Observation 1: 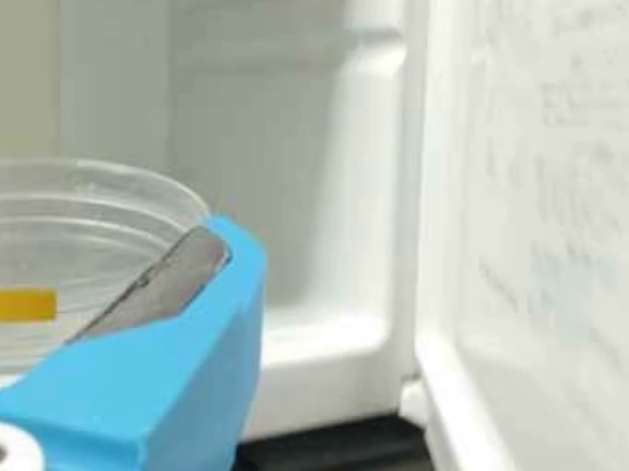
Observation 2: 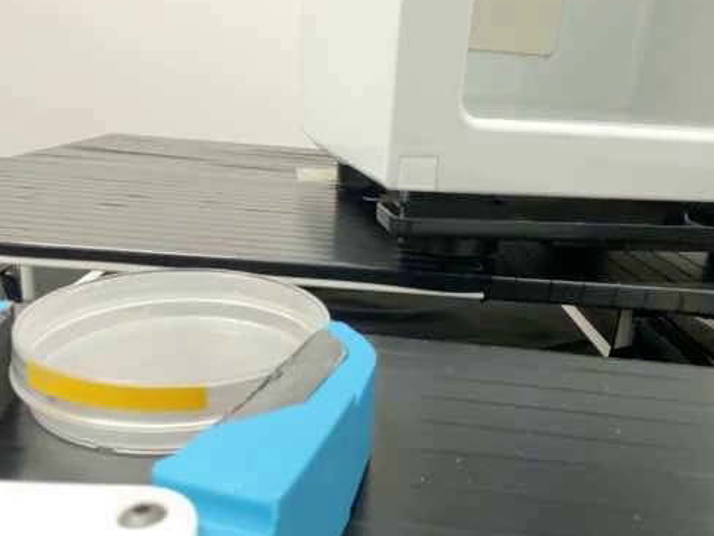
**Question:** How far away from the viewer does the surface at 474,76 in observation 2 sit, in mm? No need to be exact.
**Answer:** 594 mm

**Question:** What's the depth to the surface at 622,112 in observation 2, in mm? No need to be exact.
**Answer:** 605 mm

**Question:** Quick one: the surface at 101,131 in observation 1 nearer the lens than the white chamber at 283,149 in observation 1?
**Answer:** No

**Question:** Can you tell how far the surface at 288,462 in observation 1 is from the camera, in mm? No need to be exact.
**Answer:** 363 mm

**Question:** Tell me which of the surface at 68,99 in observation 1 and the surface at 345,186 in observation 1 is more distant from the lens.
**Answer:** The surface at 68,99 in observation 1

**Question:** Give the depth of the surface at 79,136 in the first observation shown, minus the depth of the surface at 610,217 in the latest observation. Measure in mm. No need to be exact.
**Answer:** 188 mm

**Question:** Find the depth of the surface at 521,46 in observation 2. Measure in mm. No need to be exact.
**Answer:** 572 mm

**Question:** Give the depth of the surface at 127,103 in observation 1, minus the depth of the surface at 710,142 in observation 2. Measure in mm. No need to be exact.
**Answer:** 216 mm

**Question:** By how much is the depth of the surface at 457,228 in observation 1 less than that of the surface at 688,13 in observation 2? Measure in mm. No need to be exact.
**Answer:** 192 mm

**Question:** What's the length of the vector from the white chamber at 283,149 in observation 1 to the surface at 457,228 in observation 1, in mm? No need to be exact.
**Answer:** 134 mm

